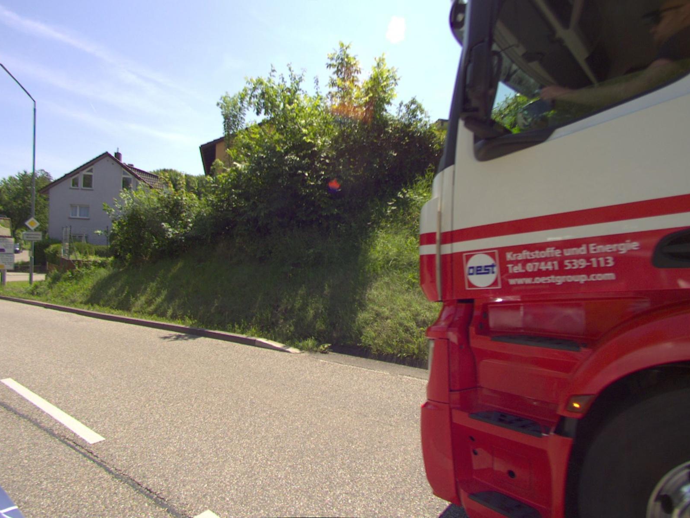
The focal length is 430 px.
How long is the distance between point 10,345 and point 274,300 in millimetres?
4858

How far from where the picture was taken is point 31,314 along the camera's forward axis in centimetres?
1134

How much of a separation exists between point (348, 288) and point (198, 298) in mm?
4448

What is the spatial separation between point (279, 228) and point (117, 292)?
6.00m

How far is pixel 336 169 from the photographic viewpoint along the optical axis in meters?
11.3

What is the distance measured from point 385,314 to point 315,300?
181 cm

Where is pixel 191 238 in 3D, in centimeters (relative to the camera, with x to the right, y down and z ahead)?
(-489, -65, 1337)

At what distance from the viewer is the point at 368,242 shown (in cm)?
969

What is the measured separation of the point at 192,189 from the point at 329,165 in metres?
6.15

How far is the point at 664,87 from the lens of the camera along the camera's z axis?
171 cm

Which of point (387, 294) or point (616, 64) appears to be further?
point (387, 294)

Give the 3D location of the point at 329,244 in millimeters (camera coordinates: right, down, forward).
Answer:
(-384, -338, 10289)

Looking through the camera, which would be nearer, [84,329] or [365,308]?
[365,308]

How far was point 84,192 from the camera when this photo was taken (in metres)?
40.1

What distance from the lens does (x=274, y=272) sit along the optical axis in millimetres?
10347

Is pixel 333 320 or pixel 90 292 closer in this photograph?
pixel 333 320

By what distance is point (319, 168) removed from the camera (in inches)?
431

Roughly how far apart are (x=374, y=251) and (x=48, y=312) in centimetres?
954

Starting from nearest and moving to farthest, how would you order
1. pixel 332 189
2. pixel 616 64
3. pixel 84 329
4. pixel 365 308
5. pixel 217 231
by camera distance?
pixel 616 64
pixel 365 308
pixel 84 329
pixel 332 189
pixel 217 231

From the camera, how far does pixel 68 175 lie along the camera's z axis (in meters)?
39.6

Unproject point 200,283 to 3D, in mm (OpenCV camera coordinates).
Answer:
(-3932, 642, 11461)

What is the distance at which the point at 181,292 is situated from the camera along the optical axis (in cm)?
1152

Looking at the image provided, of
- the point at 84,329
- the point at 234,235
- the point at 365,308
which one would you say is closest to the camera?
the point at 365,308
